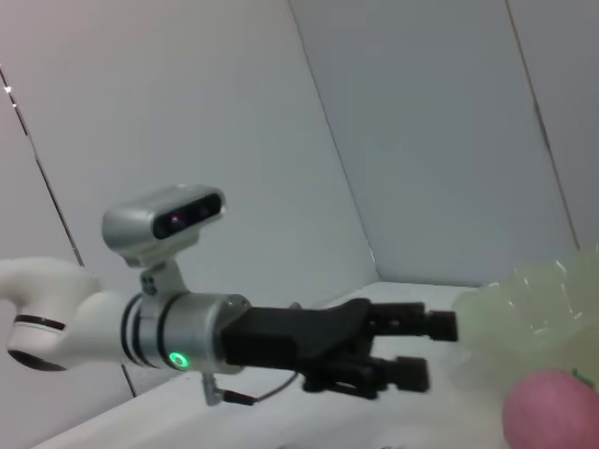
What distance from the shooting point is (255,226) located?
3.088ft

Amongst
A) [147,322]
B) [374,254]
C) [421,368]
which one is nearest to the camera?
[421,368]

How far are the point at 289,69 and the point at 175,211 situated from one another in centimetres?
54.9

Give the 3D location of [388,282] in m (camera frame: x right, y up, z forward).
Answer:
(0.133, -0.087, 0.988)

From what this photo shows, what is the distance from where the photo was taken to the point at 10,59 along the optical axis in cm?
81.5

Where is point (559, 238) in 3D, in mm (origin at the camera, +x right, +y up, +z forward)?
(264, -15, 678)

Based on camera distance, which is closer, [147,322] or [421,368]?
[421,368]

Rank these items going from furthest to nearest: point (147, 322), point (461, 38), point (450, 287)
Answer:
point (450, 287) → point (461, 38) → point (147, 322)

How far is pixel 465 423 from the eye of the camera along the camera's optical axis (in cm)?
50.3

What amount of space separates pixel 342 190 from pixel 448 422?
527mm

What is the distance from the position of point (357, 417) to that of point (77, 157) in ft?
1.626

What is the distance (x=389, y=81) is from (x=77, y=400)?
21.92 inches

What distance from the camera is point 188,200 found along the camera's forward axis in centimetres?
46.7

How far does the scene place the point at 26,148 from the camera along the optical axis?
820mm

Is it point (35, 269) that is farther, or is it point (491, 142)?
point (491, 142)

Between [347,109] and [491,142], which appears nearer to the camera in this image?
[491,142]

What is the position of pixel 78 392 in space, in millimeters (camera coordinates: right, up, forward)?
(-279, -213, 842)

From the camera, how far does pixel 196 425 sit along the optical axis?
27.27 inches

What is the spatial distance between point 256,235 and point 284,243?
4.4cm

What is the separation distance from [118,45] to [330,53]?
0.277m

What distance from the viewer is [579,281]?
55.5 cm

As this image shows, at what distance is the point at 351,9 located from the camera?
0.833 metres

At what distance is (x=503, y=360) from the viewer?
0.514 meters
